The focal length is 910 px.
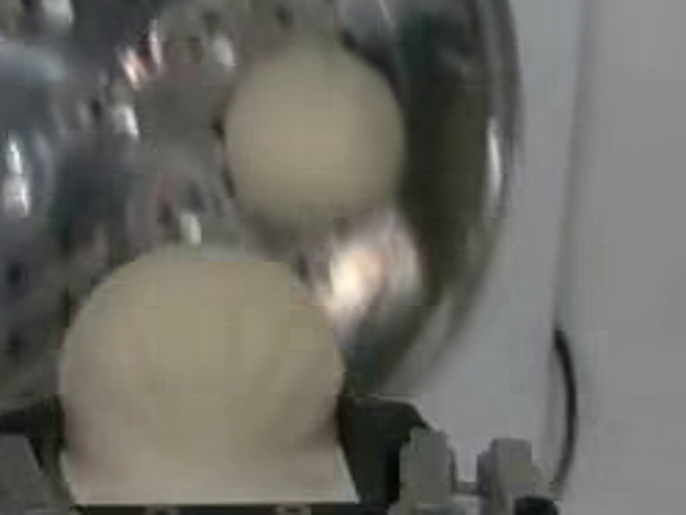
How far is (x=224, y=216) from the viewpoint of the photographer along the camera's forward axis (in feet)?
1.242

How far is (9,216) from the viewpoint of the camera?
34.0 centimetres

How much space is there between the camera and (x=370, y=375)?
0.346 meters

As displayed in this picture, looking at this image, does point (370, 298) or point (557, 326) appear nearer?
point (370, 298)

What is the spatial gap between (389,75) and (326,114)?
43mm

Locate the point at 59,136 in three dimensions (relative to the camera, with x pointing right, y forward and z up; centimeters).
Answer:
(-11.4, 35.0, 4.9)

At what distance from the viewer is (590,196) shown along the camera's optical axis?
639 mm

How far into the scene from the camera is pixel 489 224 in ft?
1.163

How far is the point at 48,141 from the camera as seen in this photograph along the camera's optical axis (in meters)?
0.348

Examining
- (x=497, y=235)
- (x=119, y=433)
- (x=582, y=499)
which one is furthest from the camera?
(x=582, y=499)

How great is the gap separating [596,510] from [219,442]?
45.5cm

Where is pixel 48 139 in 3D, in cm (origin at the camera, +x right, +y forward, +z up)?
(-11.8, 34.8, 4.7)

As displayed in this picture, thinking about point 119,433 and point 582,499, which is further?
point 582,499

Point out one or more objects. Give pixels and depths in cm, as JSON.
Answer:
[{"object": "steamer", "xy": [75, 78], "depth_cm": 35.4}]

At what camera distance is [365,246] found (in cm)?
38.2

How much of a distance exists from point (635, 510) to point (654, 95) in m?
0.275

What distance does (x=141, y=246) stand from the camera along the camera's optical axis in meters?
0.362

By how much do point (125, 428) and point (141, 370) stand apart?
15 millimetres
